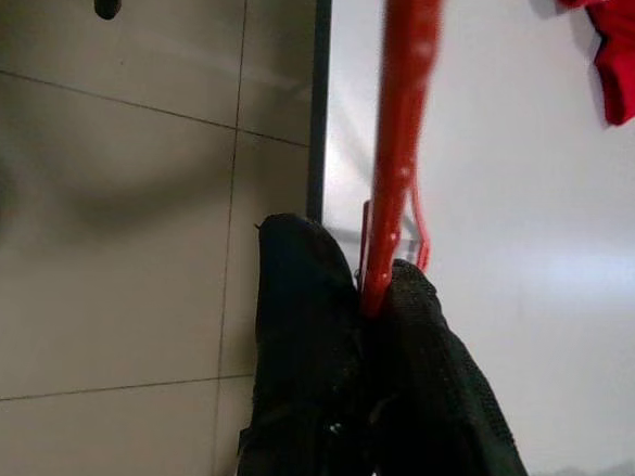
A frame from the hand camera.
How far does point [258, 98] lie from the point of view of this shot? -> It's about 98.6 cm away.
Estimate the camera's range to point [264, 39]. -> Depth: 99.1 cm.
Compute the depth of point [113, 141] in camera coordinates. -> Around 85.2 cm.
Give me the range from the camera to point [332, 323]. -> 6.8 cm or so.
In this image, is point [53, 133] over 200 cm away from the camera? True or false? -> False.
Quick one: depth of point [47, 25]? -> The camera is 81.3 cm from point [47, 25].
